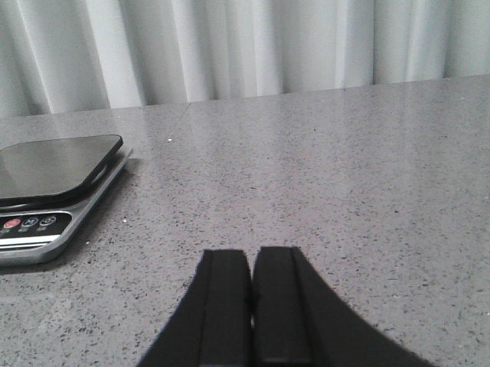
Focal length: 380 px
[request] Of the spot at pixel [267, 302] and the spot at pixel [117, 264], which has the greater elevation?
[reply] The spot at pixel [267, 302].
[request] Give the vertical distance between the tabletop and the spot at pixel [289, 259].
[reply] 10.2 cm.
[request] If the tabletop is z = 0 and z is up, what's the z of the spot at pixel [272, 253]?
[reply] 10.1 cm.
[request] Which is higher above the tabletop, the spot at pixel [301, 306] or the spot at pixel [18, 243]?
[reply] The spot at pixel [301, 306].
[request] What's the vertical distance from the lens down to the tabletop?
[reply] 16.6 cm.
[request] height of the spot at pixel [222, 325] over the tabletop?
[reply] 10.8 cm.
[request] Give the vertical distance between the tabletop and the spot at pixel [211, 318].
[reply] 10.8 cm.
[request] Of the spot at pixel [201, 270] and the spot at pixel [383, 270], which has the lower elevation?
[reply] The spot at pixel [383, 270].
